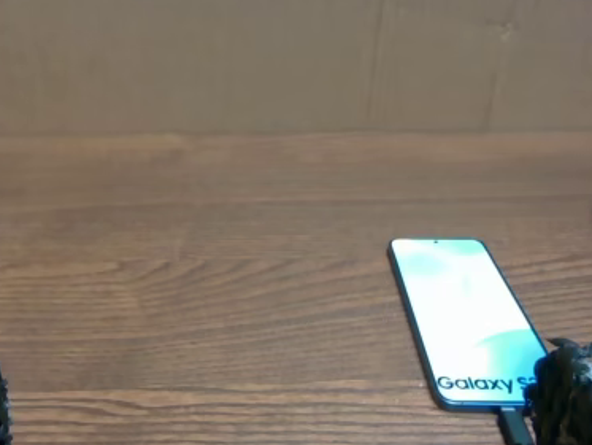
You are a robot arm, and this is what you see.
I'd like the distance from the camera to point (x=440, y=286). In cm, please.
Estimated at 37.2 cm.

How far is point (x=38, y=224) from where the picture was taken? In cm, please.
43.0 cm, roughly.

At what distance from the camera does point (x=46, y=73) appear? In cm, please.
About 55.6 cm from the camera.

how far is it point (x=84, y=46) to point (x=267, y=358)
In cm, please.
About 41.9 cm.

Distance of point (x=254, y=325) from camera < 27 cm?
No

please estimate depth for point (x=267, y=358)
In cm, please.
Looks like 31.9 cm.

